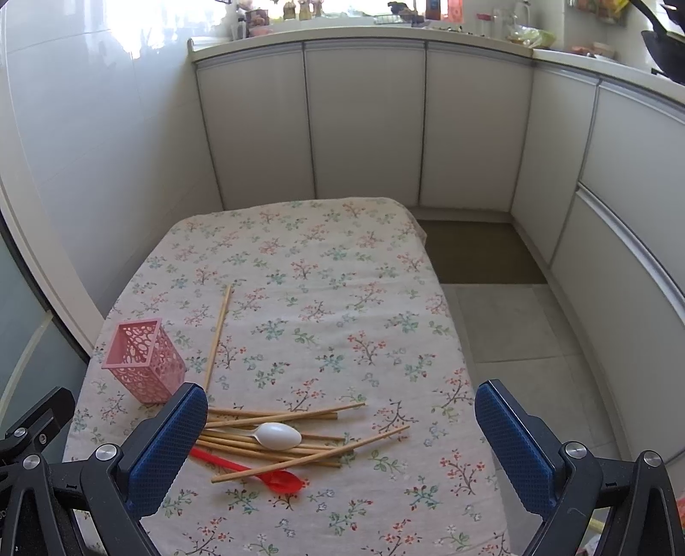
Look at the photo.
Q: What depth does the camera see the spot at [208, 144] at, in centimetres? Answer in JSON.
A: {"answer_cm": 105.1}
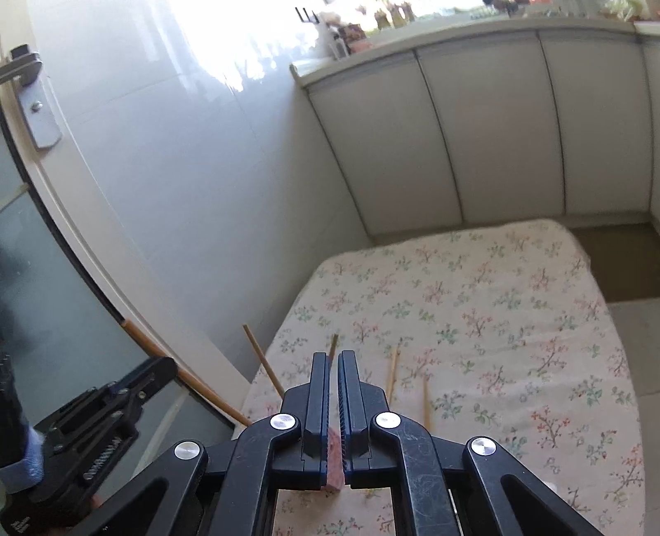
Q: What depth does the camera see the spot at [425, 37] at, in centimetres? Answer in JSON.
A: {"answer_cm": 65.9}
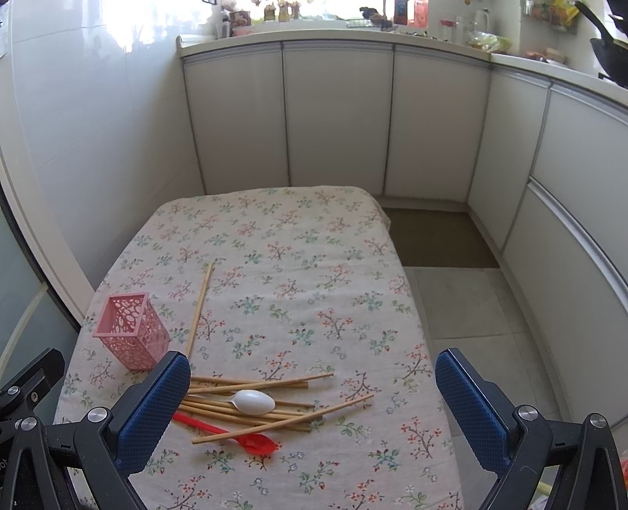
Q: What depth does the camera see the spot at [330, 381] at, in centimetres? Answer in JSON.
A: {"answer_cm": 37.5}
